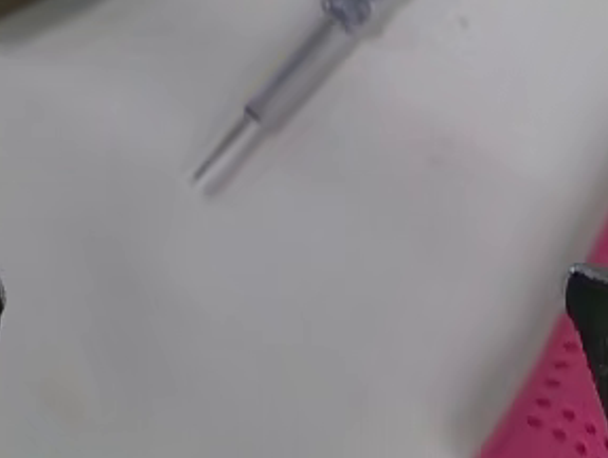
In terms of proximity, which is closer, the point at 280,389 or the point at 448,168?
the point at 280,389

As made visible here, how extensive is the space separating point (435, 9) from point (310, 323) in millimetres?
96

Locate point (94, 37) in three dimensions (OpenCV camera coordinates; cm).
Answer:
(-5.6, -5.1, 21.4)

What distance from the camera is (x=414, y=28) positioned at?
225mm

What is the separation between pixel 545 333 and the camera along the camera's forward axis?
0.190m

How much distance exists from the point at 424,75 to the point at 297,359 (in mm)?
84

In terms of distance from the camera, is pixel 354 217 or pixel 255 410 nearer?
pixel 255 410

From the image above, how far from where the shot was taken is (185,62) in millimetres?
213

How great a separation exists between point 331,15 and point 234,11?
0.085 feet

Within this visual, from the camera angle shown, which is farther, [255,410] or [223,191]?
[223,191]

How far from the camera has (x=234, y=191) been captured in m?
0.199

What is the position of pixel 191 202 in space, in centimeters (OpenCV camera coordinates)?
(-2.7, -0.6, 19.6)

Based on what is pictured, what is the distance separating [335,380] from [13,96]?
10.6 centimetres

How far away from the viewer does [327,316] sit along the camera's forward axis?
0.187 metres

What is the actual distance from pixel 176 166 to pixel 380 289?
57 mm

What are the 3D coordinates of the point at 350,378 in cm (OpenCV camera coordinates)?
(0.9, 3.2, 18.2)

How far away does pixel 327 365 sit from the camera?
182mm

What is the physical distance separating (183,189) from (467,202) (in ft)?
0.222

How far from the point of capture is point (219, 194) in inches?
7.80

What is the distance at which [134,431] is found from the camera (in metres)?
0.169

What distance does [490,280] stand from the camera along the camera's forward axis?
195 mm
